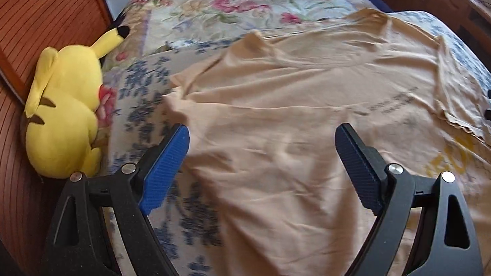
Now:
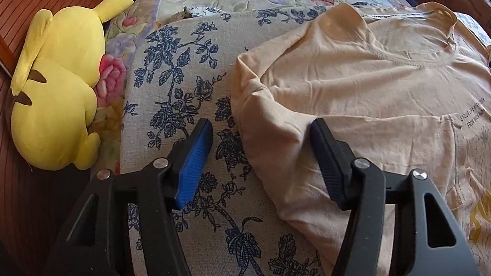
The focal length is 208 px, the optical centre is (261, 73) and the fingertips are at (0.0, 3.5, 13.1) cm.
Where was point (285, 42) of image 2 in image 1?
[204, 64]
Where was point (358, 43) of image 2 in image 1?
[262, 58]
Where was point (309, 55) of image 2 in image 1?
[219, 71]
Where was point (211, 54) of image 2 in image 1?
[164, 77]
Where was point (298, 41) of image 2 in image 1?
[215, 63]
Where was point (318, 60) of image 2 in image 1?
[227, 74]
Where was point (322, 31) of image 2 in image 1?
[232, 53]
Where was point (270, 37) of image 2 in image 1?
[197, 62]
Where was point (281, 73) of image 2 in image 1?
[201, 85]
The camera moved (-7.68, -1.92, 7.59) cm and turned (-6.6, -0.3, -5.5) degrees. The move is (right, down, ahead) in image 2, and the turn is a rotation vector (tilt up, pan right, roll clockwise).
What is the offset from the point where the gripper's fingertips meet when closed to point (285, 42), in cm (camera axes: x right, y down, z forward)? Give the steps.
Match in image 1: (204, 64)
Lens distortion: small
With the camera's turn undone = (204, 64) rotated by (6.6, 0.3, 5.5) degrees = (207, 34)
Shift in x = 207 - 285 = -78 px
Pixels from centre = 207 - 261 = -54 px
Depth = (focal length · move right - pixels from centre · move ahead) / shift = (208 · (-7.68) - (-54) · 7.59) / (-78) = (-1597.44 - (-409.86)) / (-78) = -1187.58 / (-78) = 15.2 cm
Right of the camera = (x - centre x) · depth / focal length = (285 - 261) · 15.2 / 208 = 1.8 cm
Down from the camera = (y - centre y) · depth / focal length = (42 - 73) · 15.2 / 208 = -2.3 cm
From the fingertips = (right, down, depth) - fingertips = (1.8, -2.3, 15.2) - (0.0, 3.5, 13.1) = (1.8, -5.8, 2.1) cm
Between the fingers? no
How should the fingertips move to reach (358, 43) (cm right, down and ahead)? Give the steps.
Match in image 1: (262, 58)
Lens distortion: too large to triangulate
Estimated depth ≈ 16.3 cm
Right of the camera ≈ 8.4 cm
Down from the camera ≈ -2.5 cm
From the fingertips = (right, down, depth) - fingertips = (8.4, -2.5, 16.3) - (0.0, 3.5, 13.1) = (8.4, -6.0, 3.2) cm
Between the fingers? no
